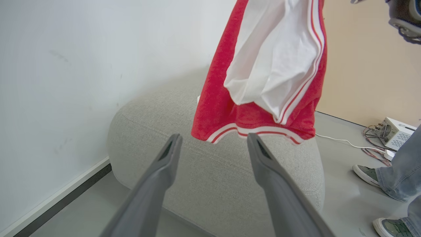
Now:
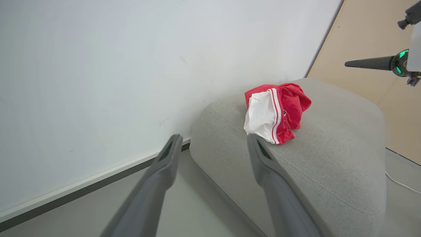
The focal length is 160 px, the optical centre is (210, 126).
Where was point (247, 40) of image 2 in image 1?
[155, 22]
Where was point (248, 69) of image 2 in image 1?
[167, 58]
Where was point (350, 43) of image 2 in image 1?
hidden
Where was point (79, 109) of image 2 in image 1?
out of view
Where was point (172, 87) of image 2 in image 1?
[56, 98]
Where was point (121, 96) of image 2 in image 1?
out of view
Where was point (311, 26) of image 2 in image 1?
[224, 6]
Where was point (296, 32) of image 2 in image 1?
[211, 12]
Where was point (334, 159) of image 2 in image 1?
[269, 142]
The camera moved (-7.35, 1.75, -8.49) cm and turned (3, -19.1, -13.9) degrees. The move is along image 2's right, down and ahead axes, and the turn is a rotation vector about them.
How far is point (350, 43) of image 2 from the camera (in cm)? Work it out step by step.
In image 1: hidden, so can't triangulate
Depth ≈ 111.0 cm
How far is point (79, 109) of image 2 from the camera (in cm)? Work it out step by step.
In image 1: out of view, so can't triangulate
Depth ≈ 38.8 cm
